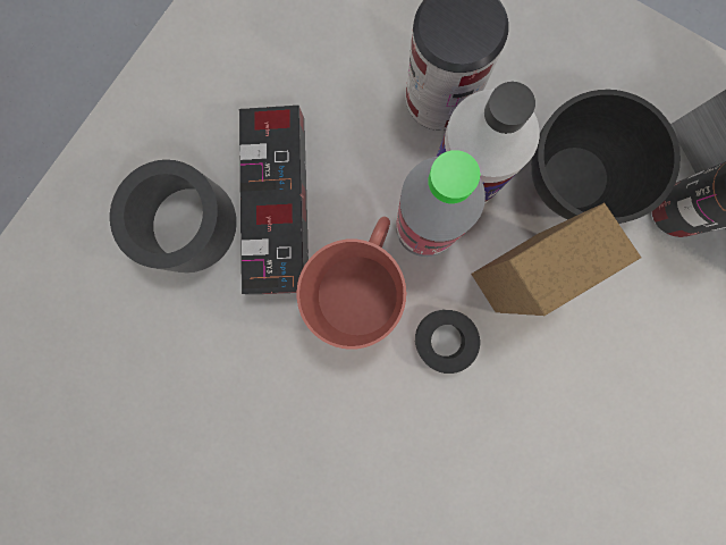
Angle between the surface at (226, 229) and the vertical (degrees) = 0
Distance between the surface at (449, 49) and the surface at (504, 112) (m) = 0.08
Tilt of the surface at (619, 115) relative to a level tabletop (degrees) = 76
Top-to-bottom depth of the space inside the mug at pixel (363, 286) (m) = 0.08
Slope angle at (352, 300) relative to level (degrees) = 0
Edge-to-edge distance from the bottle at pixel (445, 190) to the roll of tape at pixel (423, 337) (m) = 0.05
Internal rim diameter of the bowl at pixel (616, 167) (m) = 0.11
